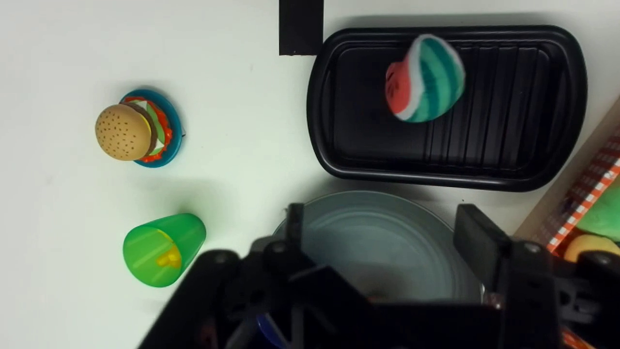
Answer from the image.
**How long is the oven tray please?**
Measured along its longest side, the oven tray is about 26.1 cm.

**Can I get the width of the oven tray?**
The width of the oven tray is 15.5 cm.

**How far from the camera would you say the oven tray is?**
The range from the camera to the oven tray is 40.1 cm.

